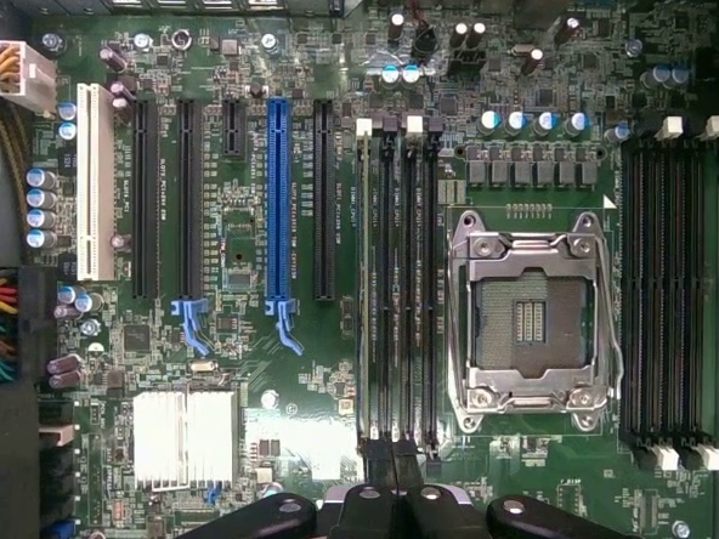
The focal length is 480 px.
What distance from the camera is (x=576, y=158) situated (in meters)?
0.224

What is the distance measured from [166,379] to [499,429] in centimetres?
15.8

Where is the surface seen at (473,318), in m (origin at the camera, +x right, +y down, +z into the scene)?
(0.053, 0.023, 0.221)

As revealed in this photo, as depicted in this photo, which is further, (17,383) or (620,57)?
(620,57)

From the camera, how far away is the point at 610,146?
0.736ft

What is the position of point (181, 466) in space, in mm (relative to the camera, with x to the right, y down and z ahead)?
(-80, 89, 214)

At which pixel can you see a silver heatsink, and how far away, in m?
(185, 435), 0.214 m

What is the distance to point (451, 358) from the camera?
22.2 centimetres

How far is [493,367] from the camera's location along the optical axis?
0.723 feet

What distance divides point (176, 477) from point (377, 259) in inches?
5.30

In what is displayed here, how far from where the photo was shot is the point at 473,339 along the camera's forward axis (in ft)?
0.727

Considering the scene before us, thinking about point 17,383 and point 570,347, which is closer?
point 17,383

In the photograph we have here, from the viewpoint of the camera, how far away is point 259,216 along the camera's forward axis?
0.224 metres

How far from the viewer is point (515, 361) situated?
0.220 metres

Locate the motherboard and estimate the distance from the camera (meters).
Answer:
(344, 381), 0.223 meters

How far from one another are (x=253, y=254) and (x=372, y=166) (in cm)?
6.9

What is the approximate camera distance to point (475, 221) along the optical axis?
0.223 meters

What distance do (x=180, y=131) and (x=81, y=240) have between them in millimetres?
65
